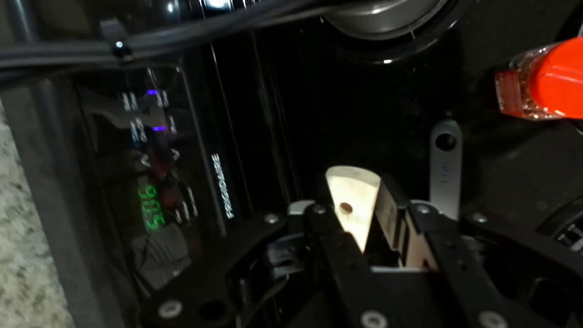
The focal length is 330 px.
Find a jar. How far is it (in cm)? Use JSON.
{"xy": [558, 79], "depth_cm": 23.6}
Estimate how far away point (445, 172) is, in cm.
31.1
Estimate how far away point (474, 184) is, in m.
0.41
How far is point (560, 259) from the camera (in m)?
0.10
